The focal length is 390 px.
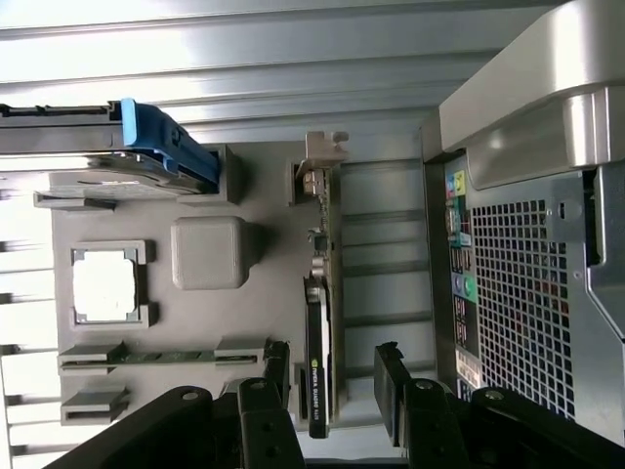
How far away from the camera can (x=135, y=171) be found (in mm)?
160

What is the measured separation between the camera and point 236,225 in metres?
0.152

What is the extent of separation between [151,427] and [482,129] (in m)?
0.187

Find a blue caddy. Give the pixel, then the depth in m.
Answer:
(156,138), 0.141 m

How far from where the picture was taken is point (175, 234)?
0.498 feet

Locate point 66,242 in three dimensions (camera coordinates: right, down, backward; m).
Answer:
(-0.184, 0.003, -0.287)

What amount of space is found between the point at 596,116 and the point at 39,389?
0.392m

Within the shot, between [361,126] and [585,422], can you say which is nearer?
[585,422]

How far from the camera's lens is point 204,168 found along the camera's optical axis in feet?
0.734

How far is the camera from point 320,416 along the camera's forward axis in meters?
0.221

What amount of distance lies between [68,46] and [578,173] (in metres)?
0.347

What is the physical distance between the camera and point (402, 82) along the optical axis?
295 millimetres

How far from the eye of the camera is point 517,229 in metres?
0.192

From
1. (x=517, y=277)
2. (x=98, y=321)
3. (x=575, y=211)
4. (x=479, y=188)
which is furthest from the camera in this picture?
(x=98, y=321)

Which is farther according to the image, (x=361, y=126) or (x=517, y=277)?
(x=361, y=126)

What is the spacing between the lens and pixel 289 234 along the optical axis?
0.292 m

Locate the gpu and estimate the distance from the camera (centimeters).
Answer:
[320,331], 21.7 centimeters

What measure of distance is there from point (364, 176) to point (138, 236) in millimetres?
178

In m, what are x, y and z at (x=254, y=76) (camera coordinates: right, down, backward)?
(-0.044, -0.125, -0.294)
